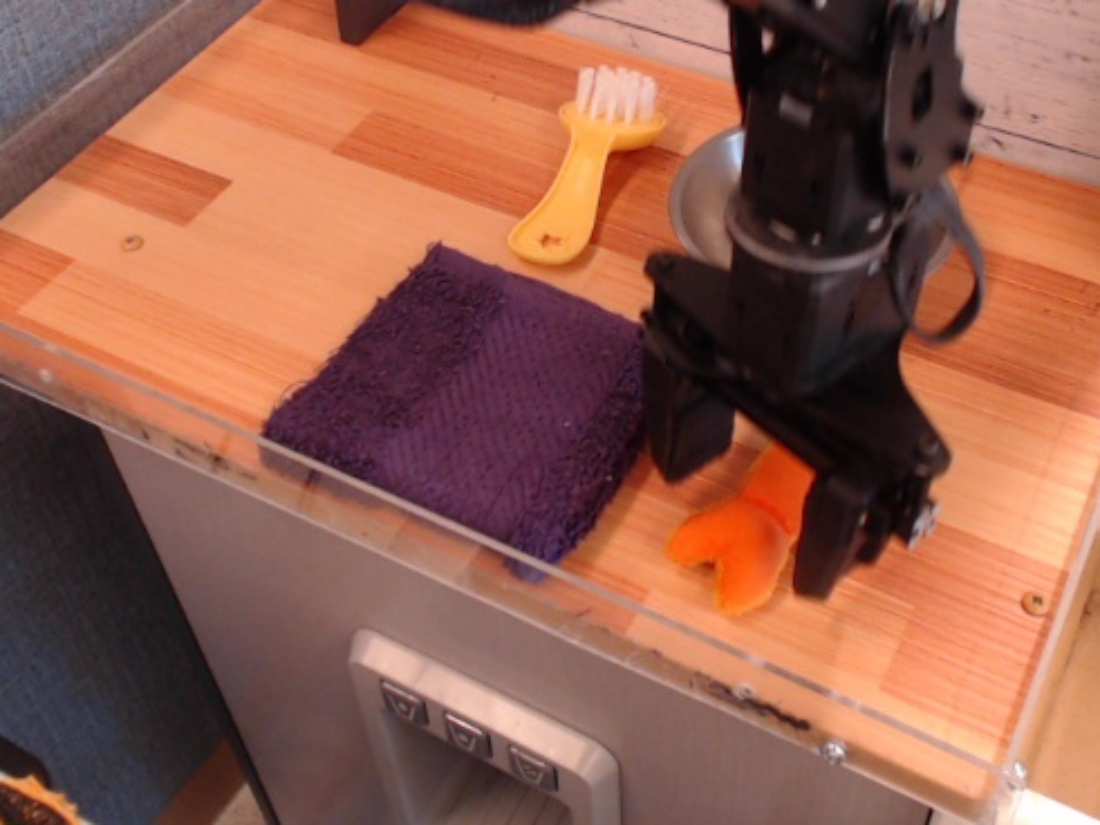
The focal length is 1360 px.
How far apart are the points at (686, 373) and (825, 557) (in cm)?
6.2
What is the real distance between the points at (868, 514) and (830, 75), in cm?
11.1
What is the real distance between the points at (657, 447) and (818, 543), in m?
0.065
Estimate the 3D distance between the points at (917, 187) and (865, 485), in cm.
7.7
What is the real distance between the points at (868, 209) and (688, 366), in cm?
8.3
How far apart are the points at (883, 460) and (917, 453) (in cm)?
1.4
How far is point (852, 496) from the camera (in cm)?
33.5
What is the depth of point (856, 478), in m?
0.338
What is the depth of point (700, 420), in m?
0.396
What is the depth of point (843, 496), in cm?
33.6
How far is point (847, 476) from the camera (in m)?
0.339
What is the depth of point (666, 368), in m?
0.375
